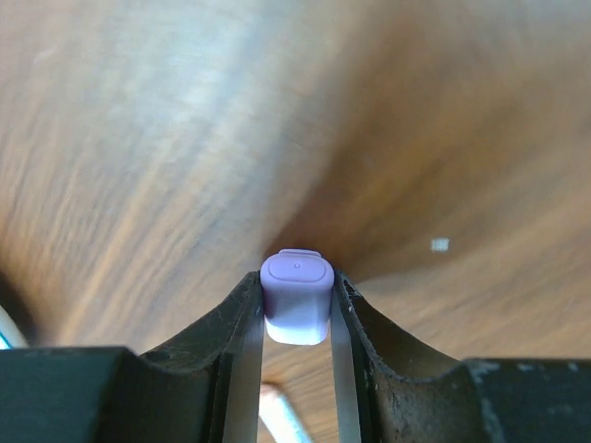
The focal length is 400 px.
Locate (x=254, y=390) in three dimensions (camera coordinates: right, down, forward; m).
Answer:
(-0.011, 0.047, 0.109)

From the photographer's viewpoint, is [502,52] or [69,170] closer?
[502,52]

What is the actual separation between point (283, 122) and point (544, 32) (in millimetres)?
66

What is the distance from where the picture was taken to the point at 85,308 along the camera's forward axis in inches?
7.84

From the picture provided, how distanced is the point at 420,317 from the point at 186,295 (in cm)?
9.8

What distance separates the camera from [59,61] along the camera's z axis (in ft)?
0.386

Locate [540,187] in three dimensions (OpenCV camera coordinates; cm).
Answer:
(6.9, -1.0, 11.1)

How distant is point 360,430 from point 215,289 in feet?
0.351

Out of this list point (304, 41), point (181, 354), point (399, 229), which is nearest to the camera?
point (181, 354)

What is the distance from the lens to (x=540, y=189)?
0.111 m

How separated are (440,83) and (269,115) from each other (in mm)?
46

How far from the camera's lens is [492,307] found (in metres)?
0.142

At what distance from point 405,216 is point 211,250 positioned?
7.3 cm

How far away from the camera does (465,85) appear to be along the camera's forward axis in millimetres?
98

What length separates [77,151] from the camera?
0.452 feet

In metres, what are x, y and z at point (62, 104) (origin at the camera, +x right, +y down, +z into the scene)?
(-0.073, -0.037, 0.127)

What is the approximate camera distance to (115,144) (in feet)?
0.434

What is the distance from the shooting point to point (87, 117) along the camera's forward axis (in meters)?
0.128

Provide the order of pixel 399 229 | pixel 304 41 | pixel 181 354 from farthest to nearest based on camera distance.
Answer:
pixel 399 229 > pixel 304 41 > pixel 181 354

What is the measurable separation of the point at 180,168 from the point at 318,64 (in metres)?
0.058

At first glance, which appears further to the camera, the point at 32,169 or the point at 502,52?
the point at 32,169

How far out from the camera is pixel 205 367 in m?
0.064

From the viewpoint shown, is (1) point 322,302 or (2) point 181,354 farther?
(1) point 322,302
